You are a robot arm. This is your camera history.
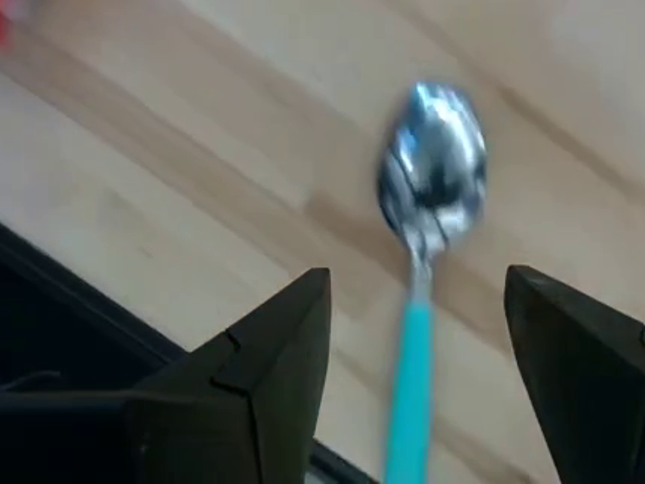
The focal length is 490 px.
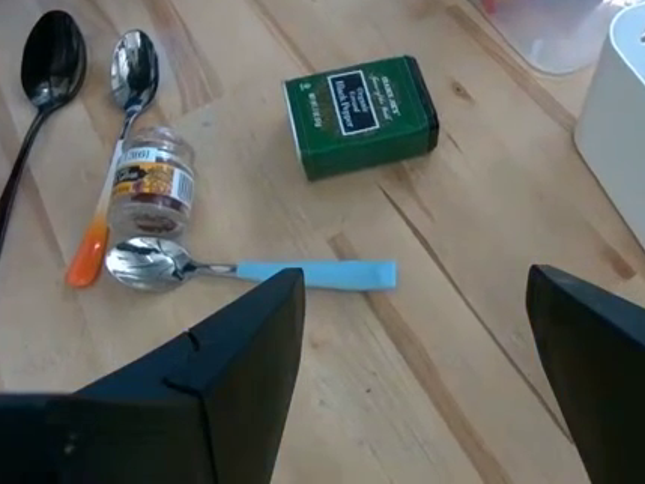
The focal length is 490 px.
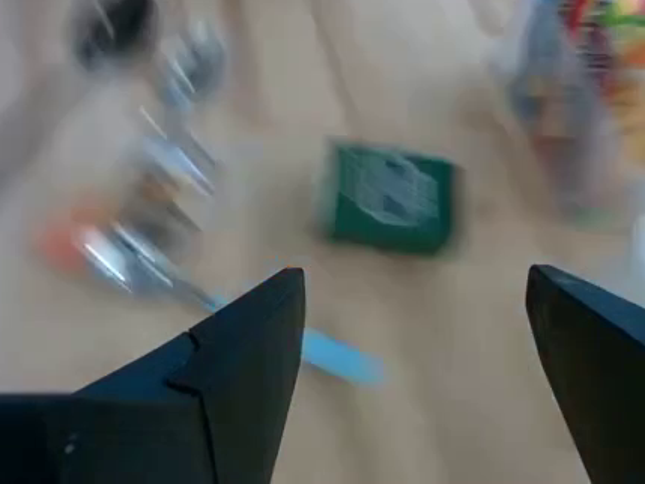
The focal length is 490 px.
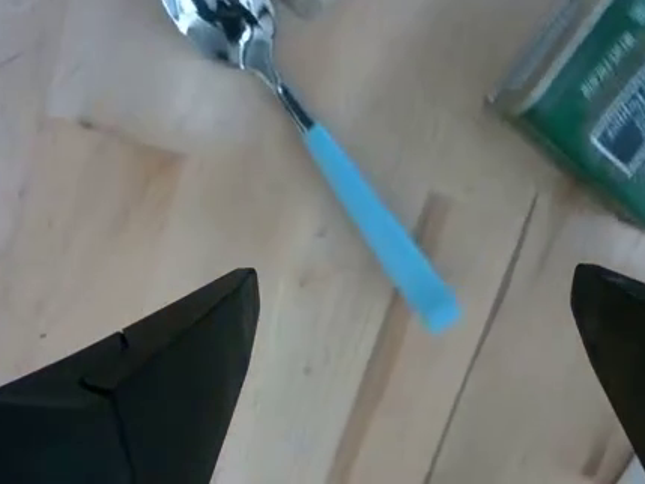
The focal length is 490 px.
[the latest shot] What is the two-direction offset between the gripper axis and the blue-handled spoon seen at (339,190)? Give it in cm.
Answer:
Left by 2.6 cm, up by 0.2 cm
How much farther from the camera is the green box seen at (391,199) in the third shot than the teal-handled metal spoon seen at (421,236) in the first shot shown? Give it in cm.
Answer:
9.4 cm
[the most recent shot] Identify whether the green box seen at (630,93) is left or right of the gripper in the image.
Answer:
Right
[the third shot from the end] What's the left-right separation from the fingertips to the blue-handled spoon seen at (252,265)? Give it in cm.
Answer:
Left by 8.1 cm
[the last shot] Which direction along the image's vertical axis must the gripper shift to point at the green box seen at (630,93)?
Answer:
Up
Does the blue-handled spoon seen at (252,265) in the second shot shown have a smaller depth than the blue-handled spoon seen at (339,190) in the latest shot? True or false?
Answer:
False
